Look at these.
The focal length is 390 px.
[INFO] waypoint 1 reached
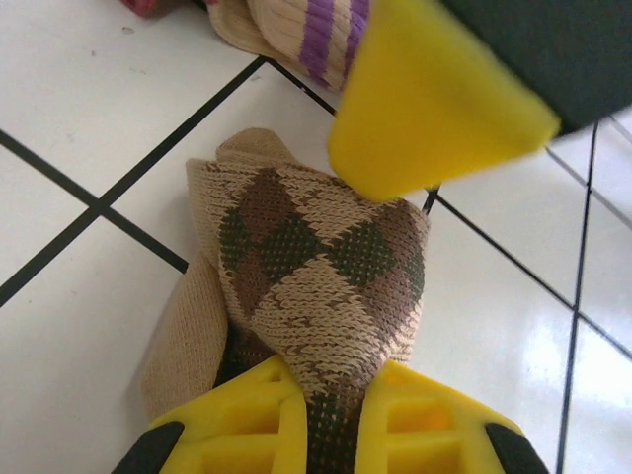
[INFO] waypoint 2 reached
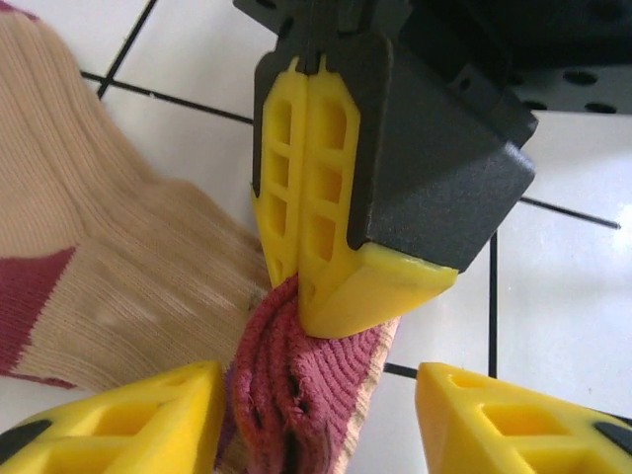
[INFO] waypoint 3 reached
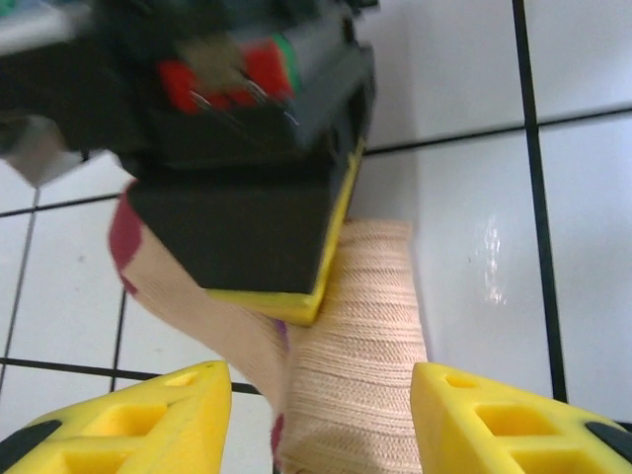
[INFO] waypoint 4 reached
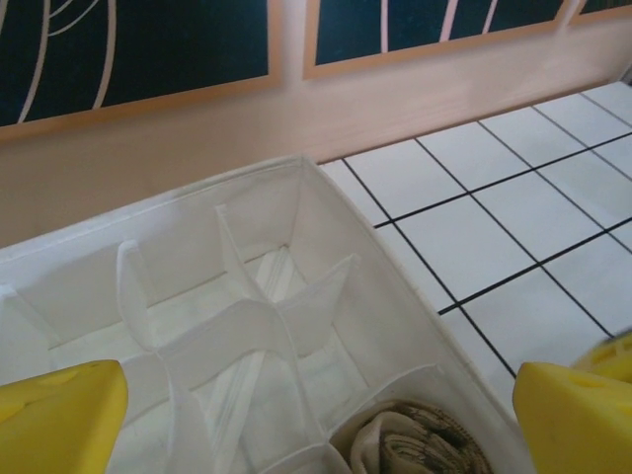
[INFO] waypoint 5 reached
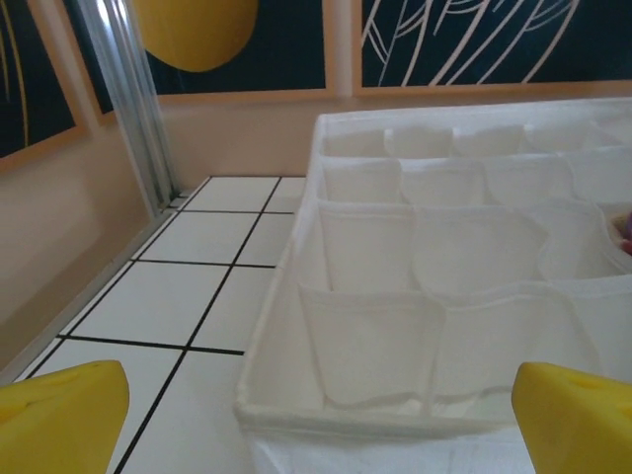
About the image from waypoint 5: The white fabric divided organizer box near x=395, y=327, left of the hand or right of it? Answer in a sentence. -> Aligning the TCP with the white fabric divided organizer box near x=395, y=327 requires a shift to the right.
